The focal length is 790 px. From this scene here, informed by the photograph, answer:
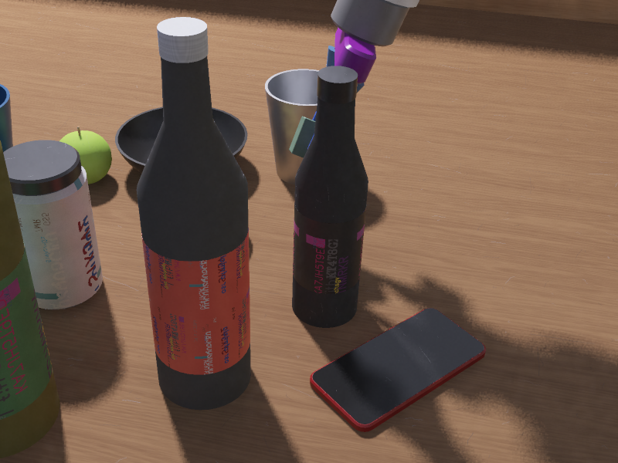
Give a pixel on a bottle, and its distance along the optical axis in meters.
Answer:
[330,208], 0.629 meters

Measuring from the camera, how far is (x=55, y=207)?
64.7 cm

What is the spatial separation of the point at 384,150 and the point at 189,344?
0.455m

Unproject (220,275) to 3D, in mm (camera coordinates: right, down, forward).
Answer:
(-62, 31, 552)

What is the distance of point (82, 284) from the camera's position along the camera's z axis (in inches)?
27.72

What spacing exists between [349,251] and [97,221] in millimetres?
303

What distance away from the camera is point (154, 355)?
0.672 meters

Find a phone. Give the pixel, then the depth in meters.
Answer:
(396, 368), 0.657 meters

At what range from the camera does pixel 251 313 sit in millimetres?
718

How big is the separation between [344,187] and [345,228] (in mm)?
38

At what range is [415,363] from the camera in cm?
66.3

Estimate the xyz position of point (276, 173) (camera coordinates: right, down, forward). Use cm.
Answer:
(-3.7, -6.7, 91.0)

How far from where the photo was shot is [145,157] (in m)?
0.914

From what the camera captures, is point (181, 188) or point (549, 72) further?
point (549, 72)

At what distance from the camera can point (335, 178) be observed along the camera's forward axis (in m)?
0.619

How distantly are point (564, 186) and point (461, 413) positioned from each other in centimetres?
38.1

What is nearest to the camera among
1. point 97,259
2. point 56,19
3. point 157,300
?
point 157,300

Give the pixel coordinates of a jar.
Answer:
(55, 221)

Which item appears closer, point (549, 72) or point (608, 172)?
point (608, 172)

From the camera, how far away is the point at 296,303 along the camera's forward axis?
2.327 ft
